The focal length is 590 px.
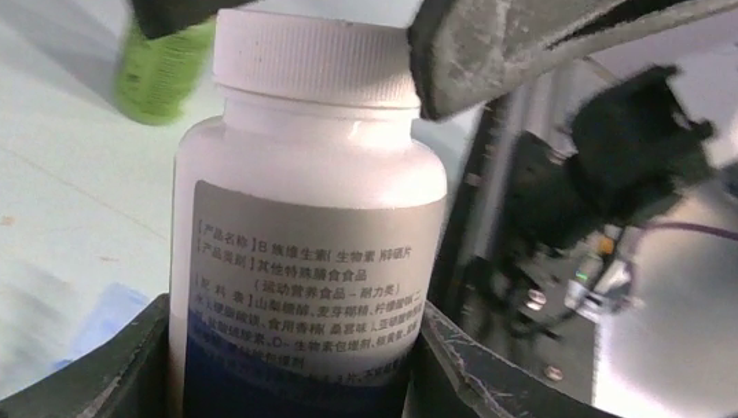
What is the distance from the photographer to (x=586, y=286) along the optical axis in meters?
0.499

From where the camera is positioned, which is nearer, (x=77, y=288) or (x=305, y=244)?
(x=305, y=244)

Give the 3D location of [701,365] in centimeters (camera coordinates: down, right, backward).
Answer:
(13.5, 28.4, -53.5)

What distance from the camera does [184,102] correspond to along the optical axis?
39.4 centimetres

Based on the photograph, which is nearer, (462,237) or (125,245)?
(125,245)

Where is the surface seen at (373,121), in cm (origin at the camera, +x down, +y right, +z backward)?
(-1.4, 0.0, -9.4)

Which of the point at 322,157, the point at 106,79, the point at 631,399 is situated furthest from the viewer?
the point at 631,399

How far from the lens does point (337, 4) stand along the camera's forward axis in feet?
1.791

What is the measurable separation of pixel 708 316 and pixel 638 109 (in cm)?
27.5

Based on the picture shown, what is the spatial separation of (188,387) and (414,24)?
74 mm

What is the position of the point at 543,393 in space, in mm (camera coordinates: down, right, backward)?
(27, 25, -88)

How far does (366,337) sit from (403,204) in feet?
0.079

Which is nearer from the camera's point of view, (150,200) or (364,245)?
(364,245)

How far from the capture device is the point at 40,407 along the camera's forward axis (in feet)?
0.237

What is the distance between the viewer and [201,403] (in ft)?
0.341

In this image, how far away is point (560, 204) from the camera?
46.1cm

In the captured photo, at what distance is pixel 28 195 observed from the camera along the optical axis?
0.306m

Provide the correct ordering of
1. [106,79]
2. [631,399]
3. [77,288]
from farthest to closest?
[631,399] → [106,79] → [77,288]

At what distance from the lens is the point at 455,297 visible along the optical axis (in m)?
0.434

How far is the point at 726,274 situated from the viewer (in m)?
0.637

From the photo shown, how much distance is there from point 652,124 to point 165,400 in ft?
1.227

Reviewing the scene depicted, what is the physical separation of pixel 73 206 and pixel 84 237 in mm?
20

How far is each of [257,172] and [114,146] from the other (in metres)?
0.296
